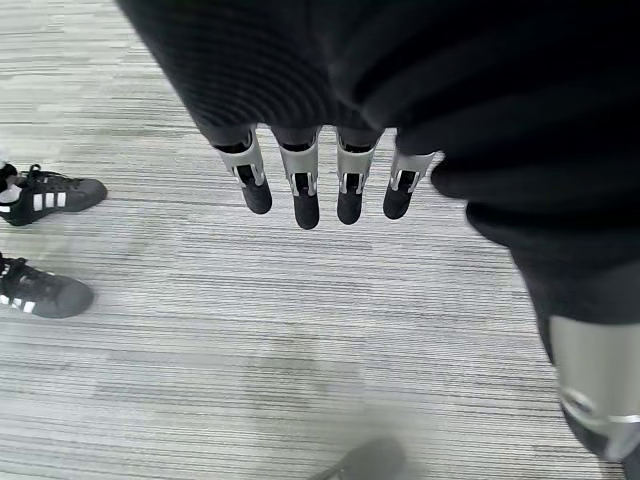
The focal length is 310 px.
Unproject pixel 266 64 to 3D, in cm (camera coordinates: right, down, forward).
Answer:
(-1.3, -4.2, 6.8)

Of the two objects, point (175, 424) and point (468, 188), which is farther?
point (175, 424)

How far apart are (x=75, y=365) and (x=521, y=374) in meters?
0.80

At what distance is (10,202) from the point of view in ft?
2.11

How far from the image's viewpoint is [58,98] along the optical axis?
96.3 centimetres

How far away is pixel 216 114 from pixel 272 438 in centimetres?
54.9

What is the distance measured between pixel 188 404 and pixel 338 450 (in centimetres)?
26.5

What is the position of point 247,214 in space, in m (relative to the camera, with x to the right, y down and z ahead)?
(-0.186, -0.102, 0.732)

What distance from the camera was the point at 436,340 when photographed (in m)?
0.59

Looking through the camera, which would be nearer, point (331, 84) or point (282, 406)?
point (331, 84)

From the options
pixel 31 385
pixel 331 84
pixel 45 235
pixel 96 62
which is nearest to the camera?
pixel 331 84

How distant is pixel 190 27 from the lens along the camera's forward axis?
2.41 inches

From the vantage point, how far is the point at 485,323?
1.985 ft

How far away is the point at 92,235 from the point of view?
698 mm

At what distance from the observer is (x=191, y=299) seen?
628mm

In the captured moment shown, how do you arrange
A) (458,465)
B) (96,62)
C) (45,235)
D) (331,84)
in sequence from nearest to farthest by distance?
1. (331,84)
2. (458,465)
3. (45,235)
4. (96,62)

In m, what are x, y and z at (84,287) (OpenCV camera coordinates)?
(-0.469, 0.057, 0.608)

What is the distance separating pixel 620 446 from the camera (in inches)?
2.79

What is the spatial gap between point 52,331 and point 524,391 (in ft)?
2.86

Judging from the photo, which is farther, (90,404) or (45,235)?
(45,235)

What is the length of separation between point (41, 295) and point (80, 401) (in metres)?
0.20

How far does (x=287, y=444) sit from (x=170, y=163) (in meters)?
0.71

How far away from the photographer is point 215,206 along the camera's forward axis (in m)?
0.74
